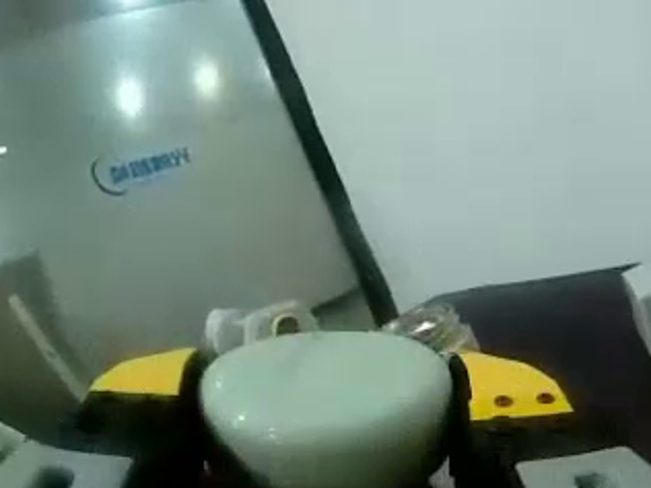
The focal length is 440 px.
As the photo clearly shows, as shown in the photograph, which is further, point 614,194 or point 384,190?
point 384,190

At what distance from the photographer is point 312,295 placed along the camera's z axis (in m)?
1.09

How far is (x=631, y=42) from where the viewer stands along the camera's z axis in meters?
0.40

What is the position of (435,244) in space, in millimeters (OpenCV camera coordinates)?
(230, 4, 896)

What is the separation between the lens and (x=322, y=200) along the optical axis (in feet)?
3.70

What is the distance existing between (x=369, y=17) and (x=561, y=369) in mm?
717

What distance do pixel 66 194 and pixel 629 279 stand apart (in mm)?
1038

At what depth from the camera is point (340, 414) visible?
0.08m

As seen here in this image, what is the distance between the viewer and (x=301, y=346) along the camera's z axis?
0.11 metres

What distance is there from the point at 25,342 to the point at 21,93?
1.955ft

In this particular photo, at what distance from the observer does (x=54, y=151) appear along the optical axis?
866mm

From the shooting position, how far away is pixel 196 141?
3.319 ft

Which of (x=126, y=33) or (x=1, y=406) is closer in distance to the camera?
(x=1, y=406)

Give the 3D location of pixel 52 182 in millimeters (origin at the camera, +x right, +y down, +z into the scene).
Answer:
(-633, -113, 861)

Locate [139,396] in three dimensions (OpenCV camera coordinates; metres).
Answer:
(-0.040, 0.035, 0.085)

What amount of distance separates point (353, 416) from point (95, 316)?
0.96 m

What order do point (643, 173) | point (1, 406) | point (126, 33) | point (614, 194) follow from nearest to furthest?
point (643, 173) < point (614, 194) < point (1, 406) < point (126, 33)

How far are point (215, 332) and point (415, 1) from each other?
0.64m

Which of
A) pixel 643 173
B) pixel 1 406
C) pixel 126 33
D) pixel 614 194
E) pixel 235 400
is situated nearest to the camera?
pixel 235 400

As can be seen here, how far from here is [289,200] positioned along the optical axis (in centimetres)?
109.2

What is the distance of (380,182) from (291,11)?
49.9 centimetres

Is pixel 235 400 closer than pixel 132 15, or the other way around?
pixel 235 400

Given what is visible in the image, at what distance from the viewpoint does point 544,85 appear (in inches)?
21.11
